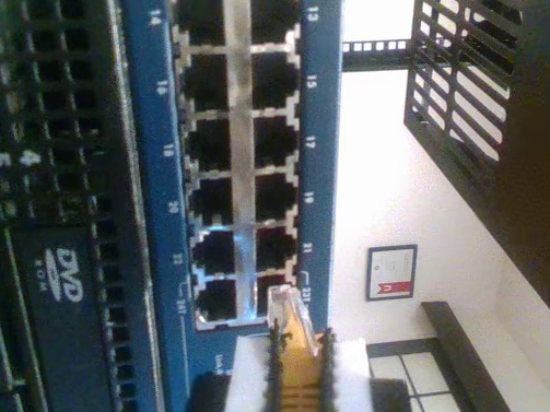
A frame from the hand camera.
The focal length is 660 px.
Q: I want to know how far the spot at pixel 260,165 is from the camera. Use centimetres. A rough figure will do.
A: The camera is 15 centimetres from the spot at pixel 260,165.
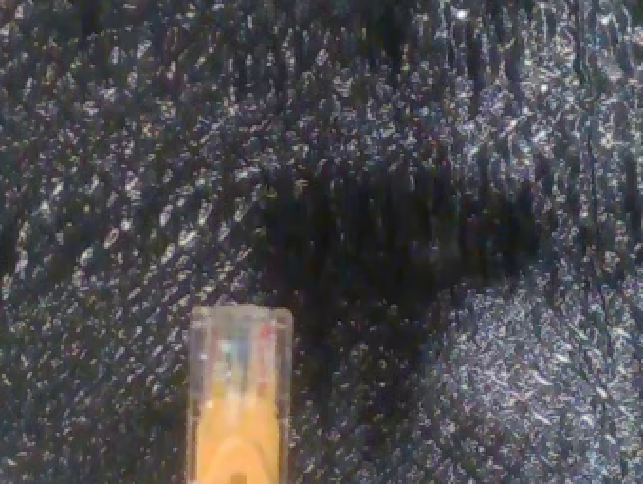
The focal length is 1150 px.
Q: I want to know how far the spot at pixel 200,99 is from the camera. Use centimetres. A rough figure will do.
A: The camera is 39 centimetres from the spot at pixel 200,99.
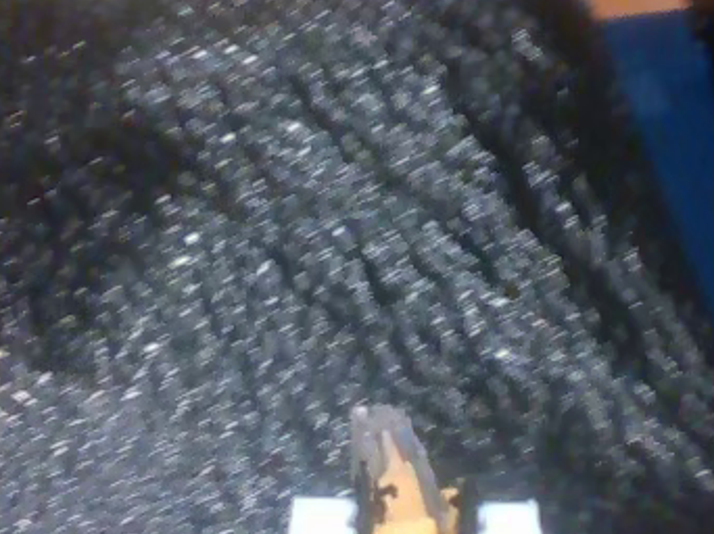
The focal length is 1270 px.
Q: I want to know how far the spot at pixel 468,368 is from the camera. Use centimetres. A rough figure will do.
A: The camera is 47 centimetres from the spot at pixel 468,368.
